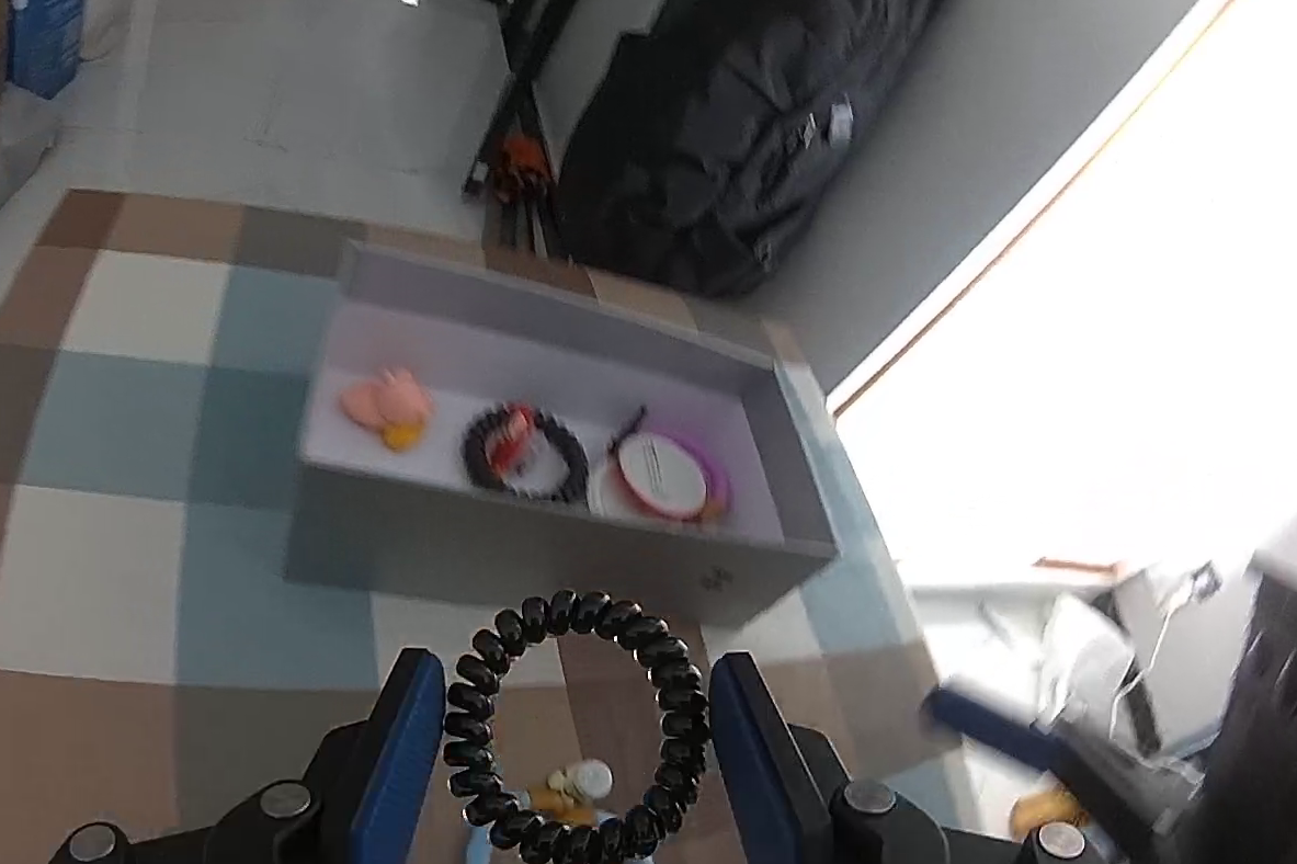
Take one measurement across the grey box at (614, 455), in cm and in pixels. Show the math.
Actual size ≈ 19.7 cm
Edge pixels: (307, 408), (816, 487)
Size in pixels = √((816 − 307)² + (487 − 408)²) = 515 px
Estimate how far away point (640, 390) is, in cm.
28.5
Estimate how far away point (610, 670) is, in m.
0.24
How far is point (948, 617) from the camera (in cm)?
114.4
